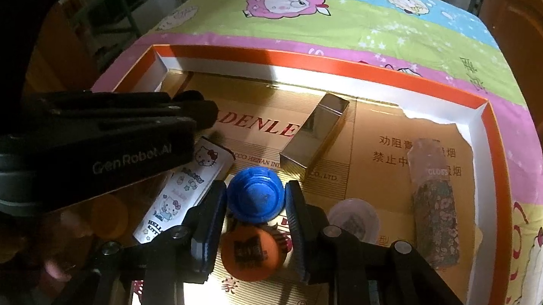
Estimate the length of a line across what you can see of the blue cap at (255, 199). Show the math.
Actual size ≈ 3.1 cm
Edges: (255, 166), (255, 223)
Size in the image = 223 − 166 = 57 px
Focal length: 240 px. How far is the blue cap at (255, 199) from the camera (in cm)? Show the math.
Distance from the camera = focal length × actual size ÷ size in the image = 240 × 3.1 ÷ 57 = 13.1 cm
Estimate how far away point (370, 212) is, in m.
0.10
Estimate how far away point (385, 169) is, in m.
0.13
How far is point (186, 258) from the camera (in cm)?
6.6
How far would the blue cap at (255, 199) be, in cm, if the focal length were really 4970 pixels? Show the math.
Distance from the camera = focal length × actual size ÷ size in the image = 4970 × 3.1 ÷ 57 = 270.3 cm
